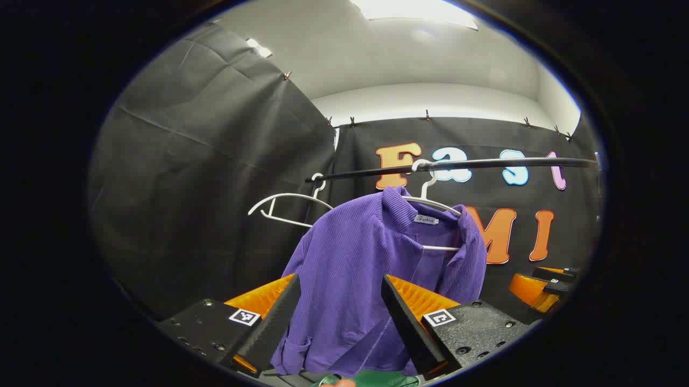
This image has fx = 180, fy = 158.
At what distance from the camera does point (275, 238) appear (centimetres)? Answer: around 68.8 cm
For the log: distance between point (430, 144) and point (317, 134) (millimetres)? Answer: around 681 mm
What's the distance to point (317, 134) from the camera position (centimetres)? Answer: around 100.9 cm
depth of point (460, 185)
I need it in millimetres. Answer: around 683 mm
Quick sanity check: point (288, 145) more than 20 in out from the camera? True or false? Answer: true
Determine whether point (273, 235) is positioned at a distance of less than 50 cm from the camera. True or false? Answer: false
